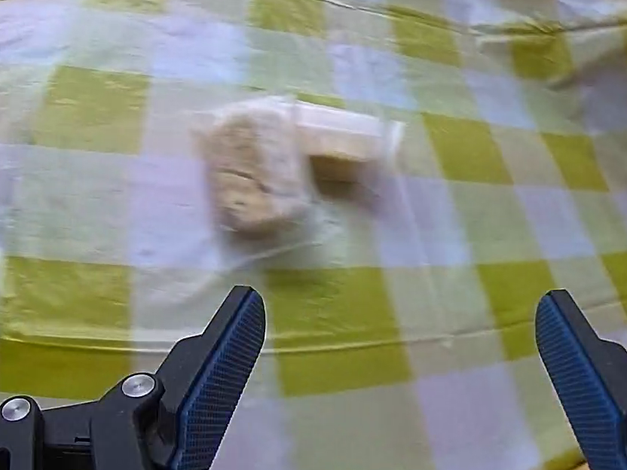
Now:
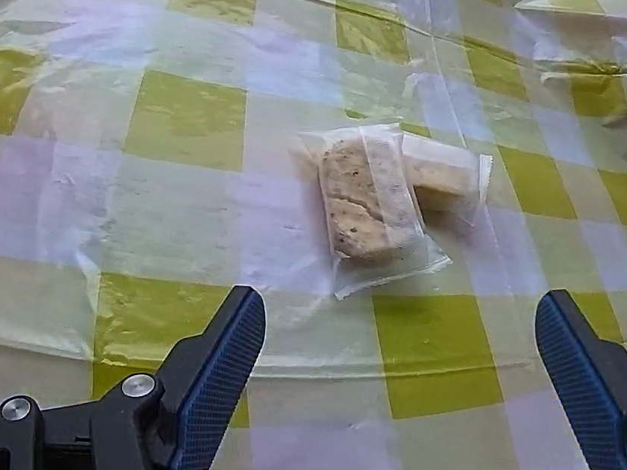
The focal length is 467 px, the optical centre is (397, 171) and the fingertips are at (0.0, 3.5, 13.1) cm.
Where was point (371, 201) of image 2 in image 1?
[258, 173]
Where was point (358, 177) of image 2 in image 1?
[246, 150]
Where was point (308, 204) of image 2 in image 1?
[202, 181]
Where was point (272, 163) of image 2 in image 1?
[171, 144]
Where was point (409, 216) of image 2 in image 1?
[295, 186]
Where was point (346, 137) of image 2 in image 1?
[236, 111]
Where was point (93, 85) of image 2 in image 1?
[10, 85]
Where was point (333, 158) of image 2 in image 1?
[222, 133]
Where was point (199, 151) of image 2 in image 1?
[100, 137]
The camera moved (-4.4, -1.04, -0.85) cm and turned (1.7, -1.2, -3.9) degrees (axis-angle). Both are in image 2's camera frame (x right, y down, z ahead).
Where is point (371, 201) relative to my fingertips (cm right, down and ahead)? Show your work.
In image 1: (258, 173)
Lens distortion: small
Corrected for the turn = (258, 173) rotated by (-1.7, 1.2, 3.9) degrees = (268, 178)
Shift in x = 268 - 371 = -103 px
Pixels from centre = 268 - 397 = -129 px
Depth = (focal length * move right - pixels from centre * move ahead) / shift = (467 * (-4.4) - (-129) * (-0.85)) / (-103) = (-2054.8 - 109.65) / (-103) = -2164.45 / (-103) = 21.0 cm
Right of the camera = (x - centre x) * depth / focal length = (371 - 397) * 21.0 / 467 = -1.2 cm
Down from the camera = (y - centre y) * depth / focal length = (201 - 171) * 21.0 / 467 = 1.3 cm
Offset = (right, down, depth) - fingertips = (-1.2, 1.3, 21.0) - (0.0, 3.5, 13.1) = (-1.2, -2.2, 7.9) cm
Is that point where the fingertips would close? no
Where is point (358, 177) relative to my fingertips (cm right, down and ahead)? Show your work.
In image 1: (246, 150)
Lens distortion: small
Corrected for the turn = (246, 150) rotated by (-1.7, 1.2, 3.9) degrees = (258, 154)
Shift in x = 258 - 358 = -100 px
Pixels from centre = 258 - 397 = -139 px
Depth = (focal length * move right - pixels from centre * move ahead) / shift = (467 * (-4.4) - (-139) * (-0.85)) / (-100) = (-2054.8 - 118.15) / (-100) = -2172.95 / (-100) = 21.7 cm
Right of the camera = (x - centre x) * depth / focal length = (358 - 397) * 21.7 / 467 = -1.8 cm
Down from the camera = (y - centre y) * depth / focal length = (177 - 171) * 21.7 / 467 = 0.3 cm
Offset = (right, down, depth) - fingertips = (-1.8, 0.3, 21.7) - (0.0, 3.5, 13.1) = (-1.8, -3.2, 8.6) cm
Is that point where the fingertips would close? no
